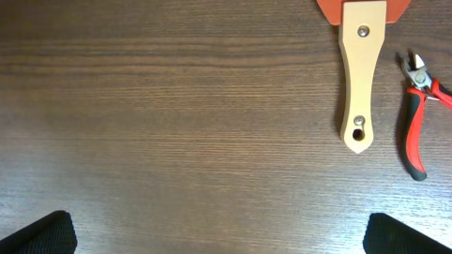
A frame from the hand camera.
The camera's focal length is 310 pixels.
Suppose the wooden handle gets nudged to the right in the picture; would it end up more centred?
=> No
Which half of the picture (right or left) would you mask so that the wooden handle disappears?
=> Right
